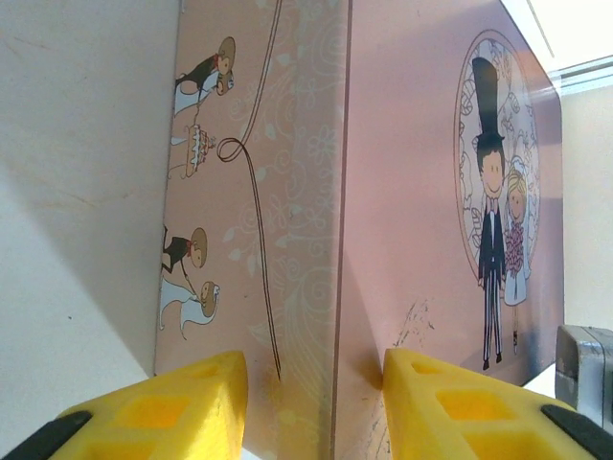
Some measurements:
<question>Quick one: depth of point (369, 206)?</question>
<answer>Point (369, 206) sits about 9 cm away.</answer>
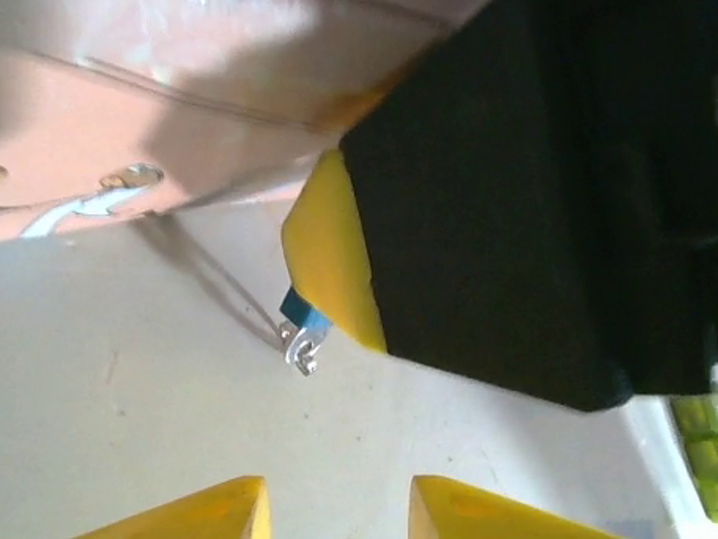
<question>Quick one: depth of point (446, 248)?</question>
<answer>Point (446, 248) sits about 9 cm away.</answer>
